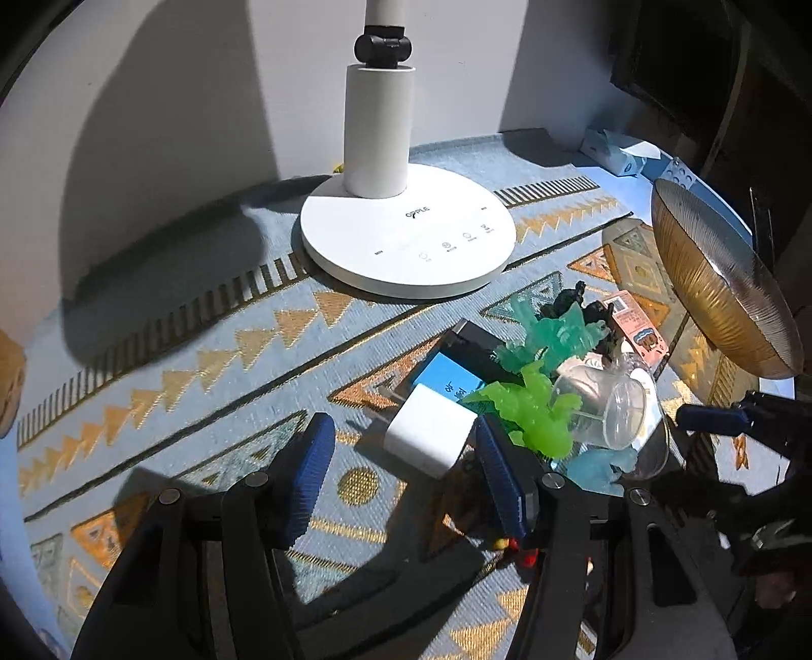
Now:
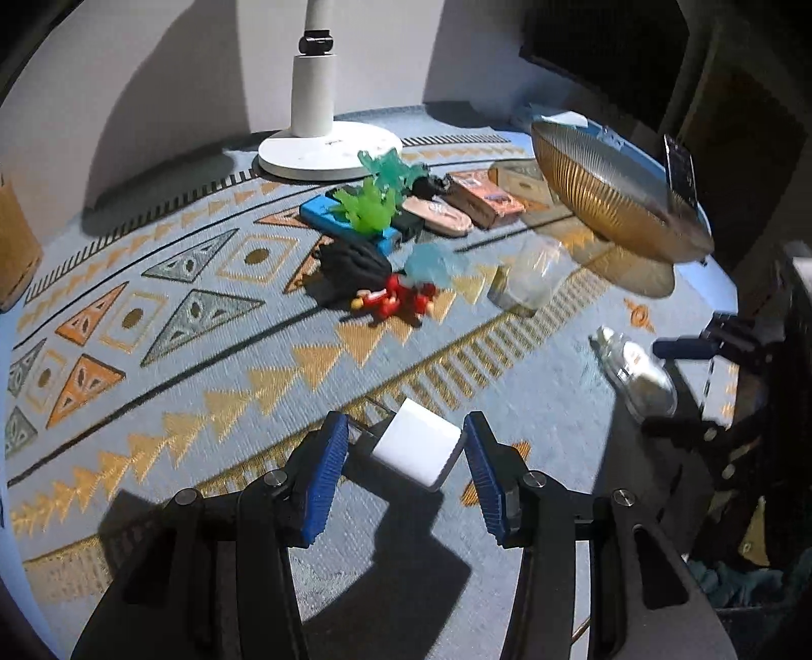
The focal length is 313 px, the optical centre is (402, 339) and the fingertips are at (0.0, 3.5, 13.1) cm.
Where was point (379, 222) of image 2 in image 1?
[556, 449]
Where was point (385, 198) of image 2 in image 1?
[557, 394]
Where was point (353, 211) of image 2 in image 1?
[515, 424]
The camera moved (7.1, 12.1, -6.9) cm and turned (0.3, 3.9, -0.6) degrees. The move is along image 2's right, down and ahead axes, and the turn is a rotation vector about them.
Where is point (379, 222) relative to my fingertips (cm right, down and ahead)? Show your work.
Match in image 1: (556, 449)
Lens distortion: noticeable, but triangulation still works here
Without the rotation = (556, 449) rotated by (-0.3, -3.9, 0.6) degrees = (529, 449)
Disparity in y = 449 - 222 = 227 px
Pixels from centre = 449 - 339 = 110 px
Depth = (focal length * move down - pixels from centre * move ahead) / disparity = (313 * 12.1 - 110 * (-6.9)) / 227 = (3787.3 - (-759)) / 227 = 4546.3 / 227 = 20.0 cm
Right of the camera: about -1.6 cm
Down from the camera: about -7.9 cm
Offset = (right, down, depth) - fingertips = (-1.6, -7.9, 20.0) - (0.0, 3.5, 13.1) = (-1.6, -11.4, 6.9) cm
Is that point where the fingertips would close? no
